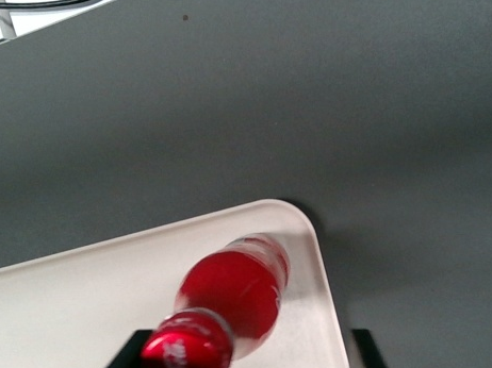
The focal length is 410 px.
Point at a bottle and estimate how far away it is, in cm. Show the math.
Position in the image: (227, 304)
Edge pixels: (181, 285), (249, 353)
Span in pixels = √((249 - 181)² + (353 - 285)²) = 96 px
Physical span ≈ 4.0 cm
Depth = focal length · physical span / span in pixels = 410 · 4.0 / 96 = 17.1 cm
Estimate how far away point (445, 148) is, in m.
0.293
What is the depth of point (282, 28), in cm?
30.4
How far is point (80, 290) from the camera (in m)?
0.323
